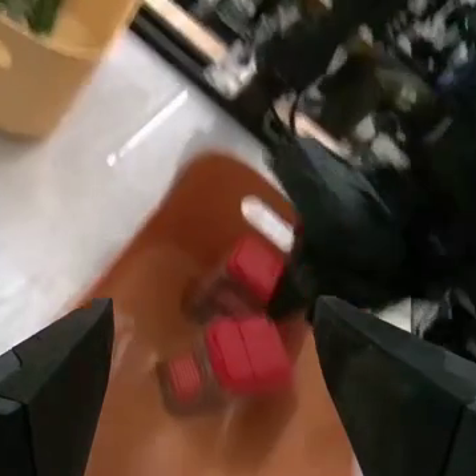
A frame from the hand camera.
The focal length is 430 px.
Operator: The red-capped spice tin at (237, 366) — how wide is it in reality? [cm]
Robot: 5.3
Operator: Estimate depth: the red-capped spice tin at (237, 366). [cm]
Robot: 29.2
